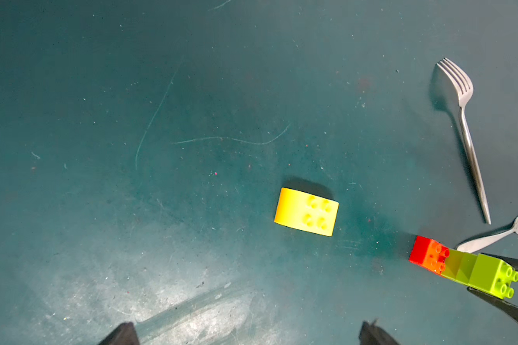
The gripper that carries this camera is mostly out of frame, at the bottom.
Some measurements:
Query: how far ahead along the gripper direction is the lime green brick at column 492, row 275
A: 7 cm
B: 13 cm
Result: B
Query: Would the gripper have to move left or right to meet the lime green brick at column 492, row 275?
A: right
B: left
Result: A
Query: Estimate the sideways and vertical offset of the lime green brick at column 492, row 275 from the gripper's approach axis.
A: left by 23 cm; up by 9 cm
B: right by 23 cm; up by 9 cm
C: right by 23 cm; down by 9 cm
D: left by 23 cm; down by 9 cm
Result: C
